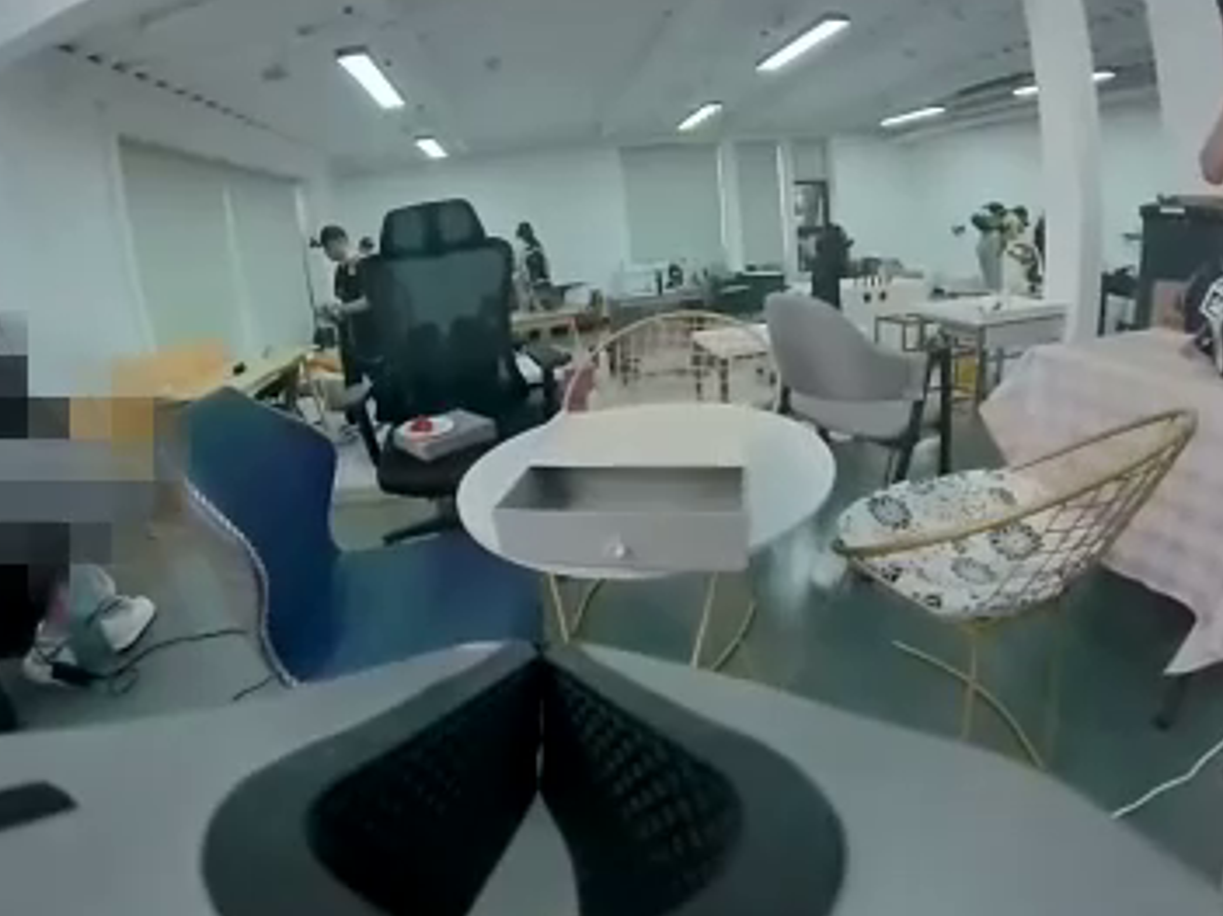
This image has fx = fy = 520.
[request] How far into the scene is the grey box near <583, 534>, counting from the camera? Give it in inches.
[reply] 18.4in
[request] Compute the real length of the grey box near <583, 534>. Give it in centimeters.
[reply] 23.2cm
